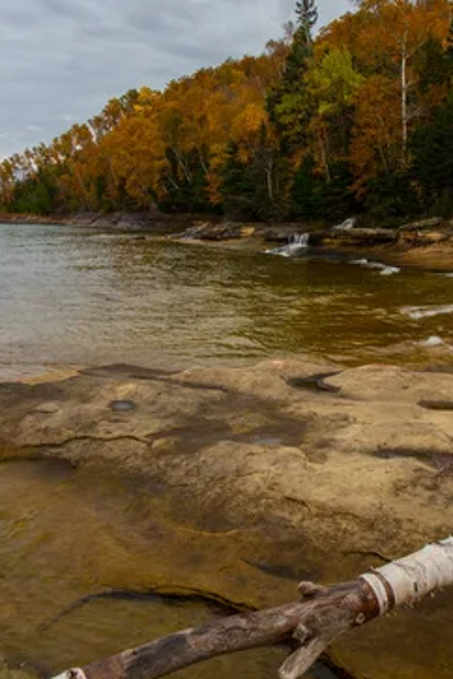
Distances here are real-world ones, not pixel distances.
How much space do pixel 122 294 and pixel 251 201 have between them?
3861 centimetres

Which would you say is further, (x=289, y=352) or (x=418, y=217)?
(x=418, y=217)

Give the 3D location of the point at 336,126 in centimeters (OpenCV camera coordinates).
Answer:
(969, -1880, 5757)

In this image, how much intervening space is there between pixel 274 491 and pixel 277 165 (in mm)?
59152

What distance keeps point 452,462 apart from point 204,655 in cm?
356

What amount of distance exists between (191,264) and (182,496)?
110ft

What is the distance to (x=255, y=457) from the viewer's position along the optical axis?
6.07 meters

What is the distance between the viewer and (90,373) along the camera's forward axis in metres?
10.6

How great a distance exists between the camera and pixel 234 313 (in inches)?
842

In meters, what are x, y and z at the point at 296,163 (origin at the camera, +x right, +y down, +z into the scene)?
(6.59, -16.45, 60.86)

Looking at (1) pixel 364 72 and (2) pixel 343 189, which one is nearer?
(2) pixel 343 189

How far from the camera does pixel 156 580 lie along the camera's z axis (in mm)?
4620

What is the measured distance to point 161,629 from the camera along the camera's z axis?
410 cm

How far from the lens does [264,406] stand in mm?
7991

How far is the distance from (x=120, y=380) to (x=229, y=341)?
7724 millimetres

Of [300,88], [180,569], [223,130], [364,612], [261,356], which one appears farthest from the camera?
[223,130]

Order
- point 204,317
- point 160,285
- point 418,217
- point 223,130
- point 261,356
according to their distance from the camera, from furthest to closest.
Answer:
point 223,130 → point 418,217 → point 160,285 → point 204,317 → point 261,356

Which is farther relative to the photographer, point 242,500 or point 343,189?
point 343,189

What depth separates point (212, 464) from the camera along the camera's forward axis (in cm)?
614

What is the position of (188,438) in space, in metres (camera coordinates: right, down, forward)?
(-0.43, 1.12, 7.01)

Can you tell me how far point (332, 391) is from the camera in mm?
8717

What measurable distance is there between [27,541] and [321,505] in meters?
2.59

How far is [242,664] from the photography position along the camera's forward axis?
3.74 metres
